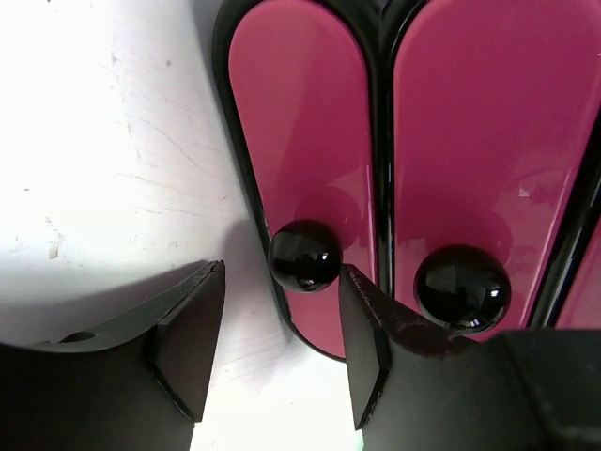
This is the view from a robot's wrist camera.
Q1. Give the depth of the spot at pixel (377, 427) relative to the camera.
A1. 3.2in.

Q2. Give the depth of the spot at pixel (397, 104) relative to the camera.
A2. 3.9in.

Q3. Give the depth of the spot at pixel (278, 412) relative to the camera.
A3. 9.2in.

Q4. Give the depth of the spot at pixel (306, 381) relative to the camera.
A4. 10.6in.

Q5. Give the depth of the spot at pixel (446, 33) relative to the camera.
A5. 3.4in.

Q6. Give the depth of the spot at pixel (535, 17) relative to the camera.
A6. 3.1in.

